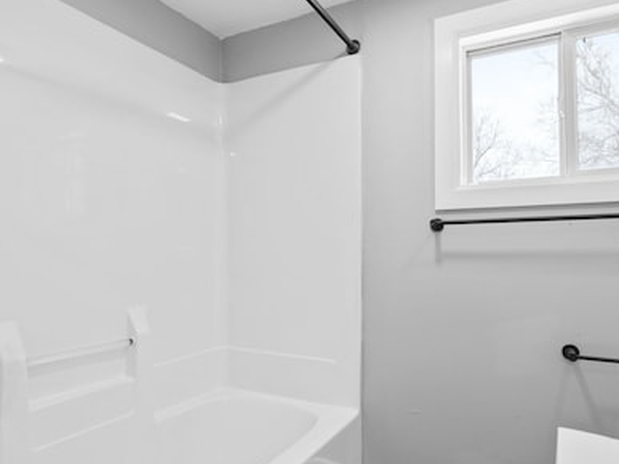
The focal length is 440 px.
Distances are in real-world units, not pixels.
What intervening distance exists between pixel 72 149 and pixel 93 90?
0.27 meters

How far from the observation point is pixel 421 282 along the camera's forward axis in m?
1.91

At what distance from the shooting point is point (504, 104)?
1906 millimetres

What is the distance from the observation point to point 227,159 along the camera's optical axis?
8.00 ft

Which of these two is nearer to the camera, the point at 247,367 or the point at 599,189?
the point at 599,189

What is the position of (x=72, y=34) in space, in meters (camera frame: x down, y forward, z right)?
(-0.75, 1.73, -0.90)

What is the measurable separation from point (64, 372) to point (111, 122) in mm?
992

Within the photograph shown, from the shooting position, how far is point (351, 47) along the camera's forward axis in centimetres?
206

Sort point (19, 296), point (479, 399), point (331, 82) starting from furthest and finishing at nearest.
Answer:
point (331, 82)
point (479, 399)
point (19, 296)

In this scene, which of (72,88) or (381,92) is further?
(381,92)

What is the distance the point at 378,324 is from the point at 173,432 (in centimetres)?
104

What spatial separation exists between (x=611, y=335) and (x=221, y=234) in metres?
1.82

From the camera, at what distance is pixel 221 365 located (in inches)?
91.8

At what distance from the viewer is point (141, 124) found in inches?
78.3

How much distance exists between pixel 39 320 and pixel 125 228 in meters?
0.50

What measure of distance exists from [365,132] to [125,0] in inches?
46.8

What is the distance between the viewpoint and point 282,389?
2.19 metres

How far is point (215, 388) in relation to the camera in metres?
2.30

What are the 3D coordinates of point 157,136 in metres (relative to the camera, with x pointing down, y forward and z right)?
(-0.43, 2.07, -0.70)

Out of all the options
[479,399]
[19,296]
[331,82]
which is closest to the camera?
[19,296]

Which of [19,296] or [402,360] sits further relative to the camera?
[402,360]

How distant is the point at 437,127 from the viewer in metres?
1.90

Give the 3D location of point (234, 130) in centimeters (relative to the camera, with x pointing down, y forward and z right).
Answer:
(-55, 242, -40)
